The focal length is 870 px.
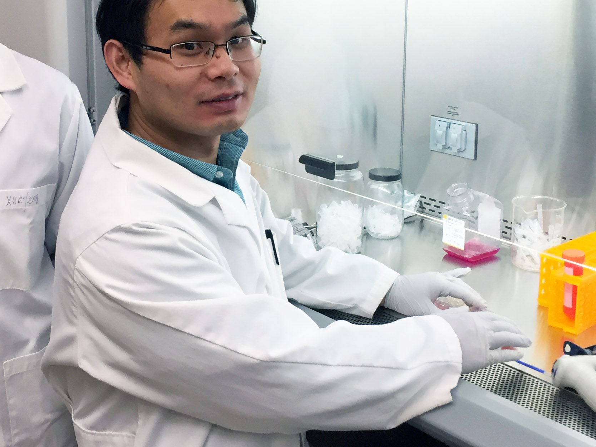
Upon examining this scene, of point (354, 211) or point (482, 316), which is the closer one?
point (482, 316)

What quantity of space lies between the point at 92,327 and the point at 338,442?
0.83 m

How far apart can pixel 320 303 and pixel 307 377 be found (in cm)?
41

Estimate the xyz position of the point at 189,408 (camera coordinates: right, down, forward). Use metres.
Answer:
(-0.14, 0.23, 1.12)

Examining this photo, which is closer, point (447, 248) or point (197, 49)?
point (197, 49)

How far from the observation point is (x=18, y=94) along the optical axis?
4.87ft

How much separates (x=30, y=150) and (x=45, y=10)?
28.7 inches

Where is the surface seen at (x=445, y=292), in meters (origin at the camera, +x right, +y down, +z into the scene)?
(0.25, 0.11, 1.49)

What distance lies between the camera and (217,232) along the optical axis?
4.03 ft

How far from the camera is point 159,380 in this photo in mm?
1102

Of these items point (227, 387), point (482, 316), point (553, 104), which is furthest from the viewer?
point (553, 104)

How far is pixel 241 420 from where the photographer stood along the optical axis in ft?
3.70

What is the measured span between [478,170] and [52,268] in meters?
0.89

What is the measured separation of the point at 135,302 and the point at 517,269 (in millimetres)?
870

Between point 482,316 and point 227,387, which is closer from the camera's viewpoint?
point 227,387

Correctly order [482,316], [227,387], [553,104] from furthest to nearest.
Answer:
[553,104], [482,316], [227,387]

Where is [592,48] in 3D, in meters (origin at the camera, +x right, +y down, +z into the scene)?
(0.54, -0.32, 1.61)

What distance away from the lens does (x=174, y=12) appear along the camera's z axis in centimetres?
118

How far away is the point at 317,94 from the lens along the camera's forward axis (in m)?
2.09

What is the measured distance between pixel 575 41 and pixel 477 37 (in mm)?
209

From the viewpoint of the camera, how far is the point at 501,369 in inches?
52.3

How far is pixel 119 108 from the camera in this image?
130 cm

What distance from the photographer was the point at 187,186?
1184mm
